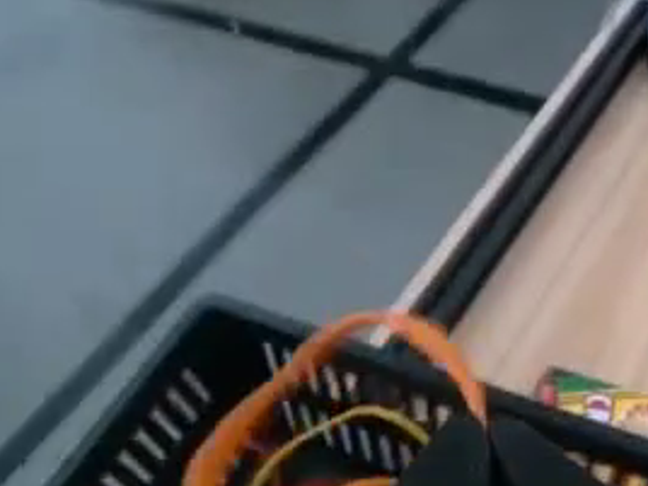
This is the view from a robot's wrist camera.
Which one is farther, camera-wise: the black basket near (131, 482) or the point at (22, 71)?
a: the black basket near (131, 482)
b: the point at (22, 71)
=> b
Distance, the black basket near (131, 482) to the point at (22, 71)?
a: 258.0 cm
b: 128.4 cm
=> a
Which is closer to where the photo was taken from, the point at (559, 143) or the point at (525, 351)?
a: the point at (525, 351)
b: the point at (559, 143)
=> a
